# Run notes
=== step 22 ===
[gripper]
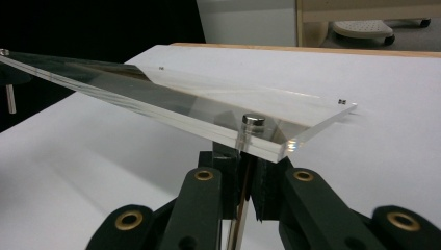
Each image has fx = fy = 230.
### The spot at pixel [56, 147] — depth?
34.9 cm

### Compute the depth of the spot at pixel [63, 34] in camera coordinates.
95.8 cm

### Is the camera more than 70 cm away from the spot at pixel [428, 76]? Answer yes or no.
No

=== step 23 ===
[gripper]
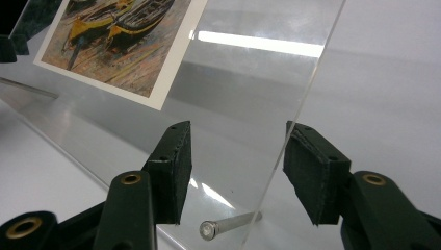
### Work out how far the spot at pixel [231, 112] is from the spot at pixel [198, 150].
4.2 cm

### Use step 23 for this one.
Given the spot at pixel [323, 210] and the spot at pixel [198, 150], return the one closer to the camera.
The spot at pixel [323, 210]

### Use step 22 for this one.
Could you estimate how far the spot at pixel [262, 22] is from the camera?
139.6 cm

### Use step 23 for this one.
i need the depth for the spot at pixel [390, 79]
18.4 cm

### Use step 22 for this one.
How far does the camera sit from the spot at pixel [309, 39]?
148.4 cm

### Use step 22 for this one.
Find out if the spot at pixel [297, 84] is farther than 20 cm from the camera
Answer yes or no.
Yes

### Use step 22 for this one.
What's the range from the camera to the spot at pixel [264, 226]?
18.3 cm

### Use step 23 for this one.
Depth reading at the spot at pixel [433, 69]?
17.9 cm

